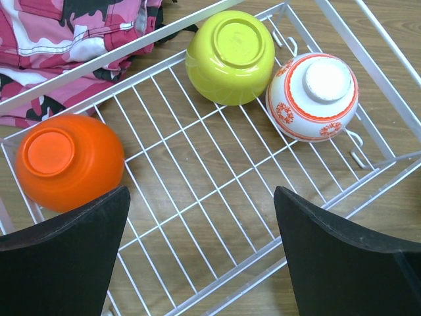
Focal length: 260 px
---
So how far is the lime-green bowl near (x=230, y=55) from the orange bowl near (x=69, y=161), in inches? About 7.7in
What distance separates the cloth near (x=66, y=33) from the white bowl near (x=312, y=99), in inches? About 12.8in
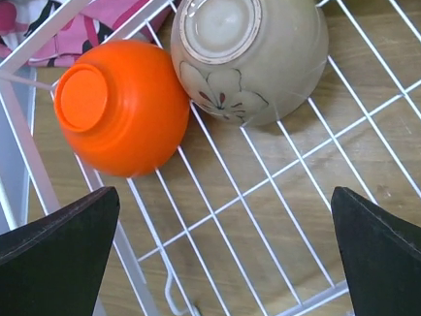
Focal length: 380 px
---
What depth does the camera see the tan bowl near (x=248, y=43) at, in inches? About 8.5in
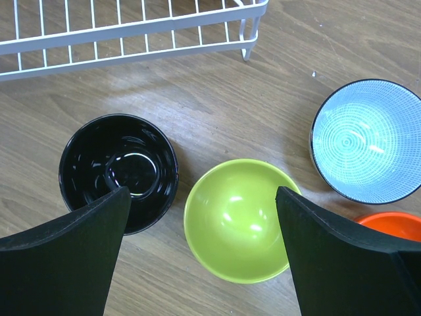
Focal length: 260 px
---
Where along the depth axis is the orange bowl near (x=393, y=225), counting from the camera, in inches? About 9.7in
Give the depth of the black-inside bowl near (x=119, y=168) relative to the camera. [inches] About 11.2in
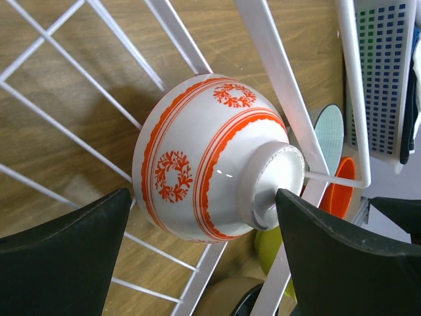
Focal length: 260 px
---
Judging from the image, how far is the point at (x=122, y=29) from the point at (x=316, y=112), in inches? About 8.8in
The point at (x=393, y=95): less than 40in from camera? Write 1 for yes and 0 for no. 1
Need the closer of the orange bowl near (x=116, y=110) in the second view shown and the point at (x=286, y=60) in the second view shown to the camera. The point at (x=286, y=60) in the second view shown
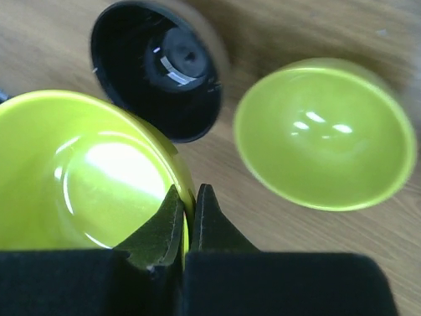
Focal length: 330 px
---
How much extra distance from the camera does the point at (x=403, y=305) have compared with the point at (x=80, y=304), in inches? About 12.8in
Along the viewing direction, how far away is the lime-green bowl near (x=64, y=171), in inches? About 6.9in
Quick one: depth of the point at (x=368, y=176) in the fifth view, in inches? About 8.6in
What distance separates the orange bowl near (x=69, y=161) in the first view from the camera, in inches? About 9.4in
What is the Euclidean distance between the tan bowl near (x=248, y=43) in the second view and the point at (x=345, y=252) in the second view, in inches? About 5.3in
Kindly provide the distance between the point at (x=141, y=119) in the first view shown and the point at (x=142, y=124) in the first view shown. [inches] About 0.3in
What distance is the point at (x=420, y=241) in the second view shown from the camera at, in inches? About 3.4in
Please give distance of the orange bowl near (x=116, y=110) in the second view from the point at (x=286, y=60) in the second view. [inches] About 4.7in
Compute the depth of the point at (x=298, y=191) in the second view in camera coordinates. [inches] About 12.0in
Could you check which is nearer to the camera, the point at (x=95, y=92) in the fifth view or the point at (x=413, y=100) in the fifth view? The point at (x=413, y=100) in the fifth view
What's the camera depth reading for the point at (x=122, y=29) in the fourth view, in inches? About 6.9in
